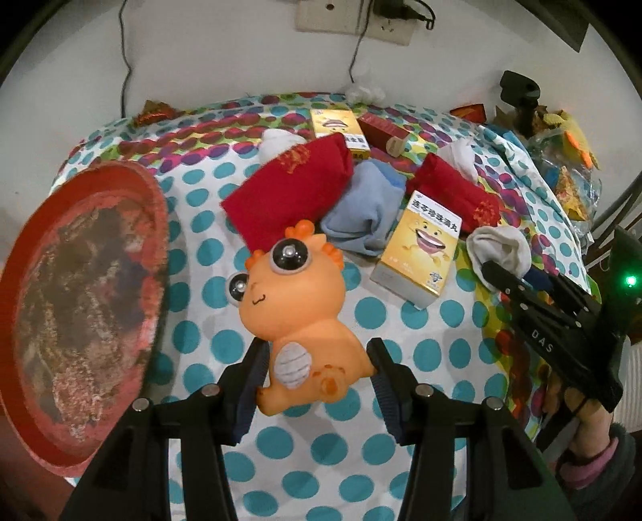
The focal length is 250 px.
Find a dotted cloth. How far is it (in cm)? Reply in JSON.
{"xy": [361, 441], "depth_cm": 13.8}
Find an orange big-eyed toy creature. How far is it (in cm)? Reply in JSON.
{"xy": [299, 317], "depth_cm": 9.4}
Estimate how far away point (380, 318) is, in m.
0.176
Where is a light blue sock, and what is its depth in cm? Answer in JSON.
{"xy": [365, 217], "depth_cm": 15.8}
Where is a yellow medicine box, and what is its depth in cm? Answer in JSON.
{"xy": [421, 253], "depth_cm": 16.8}
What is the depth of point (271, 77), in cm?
27.6
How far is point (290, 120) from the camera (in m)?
0.273
